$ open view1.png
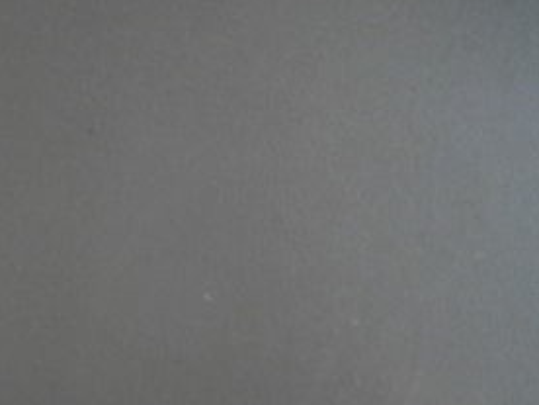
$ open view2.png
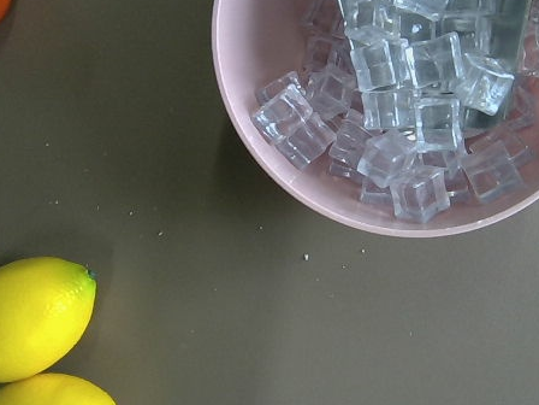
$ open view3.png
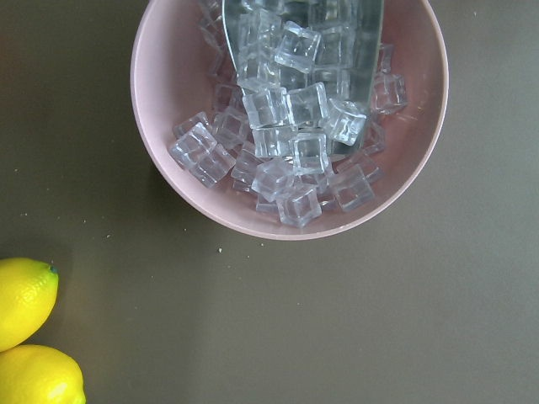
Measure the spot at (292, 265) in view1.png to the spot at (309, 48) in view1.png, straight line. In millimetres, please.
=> roughly 38 millimetres
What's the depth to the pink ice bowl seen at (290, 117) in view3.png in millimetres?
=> roughly 254 millimetres
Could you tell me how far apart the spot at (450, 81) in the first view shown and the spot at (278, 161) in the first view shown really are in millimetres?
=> roughly 33 millimetres
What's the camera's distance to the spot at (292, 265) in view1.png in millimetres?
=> roughly 161 millimetres
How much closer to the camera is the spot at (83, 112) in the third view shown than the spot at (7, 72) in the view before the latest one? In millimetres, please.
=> 52 millimetres
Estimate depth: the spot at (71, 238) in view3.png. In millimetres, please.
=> roughly 341 millimetres
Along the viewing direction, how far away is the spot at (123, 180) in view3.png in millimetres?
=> roughly 340 millimetres
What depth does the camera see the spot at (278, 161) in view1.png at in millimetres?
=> roughly 159 millimetres
